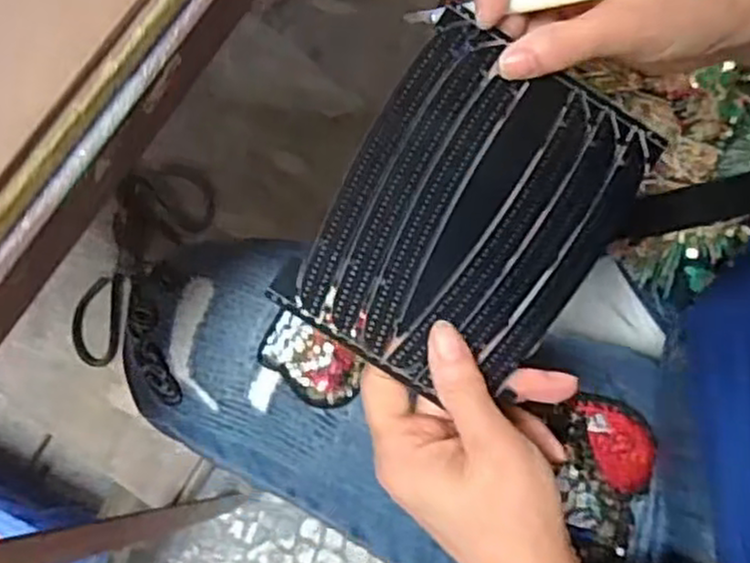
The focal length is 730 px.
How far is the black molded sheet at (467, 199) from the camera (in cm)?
33.0
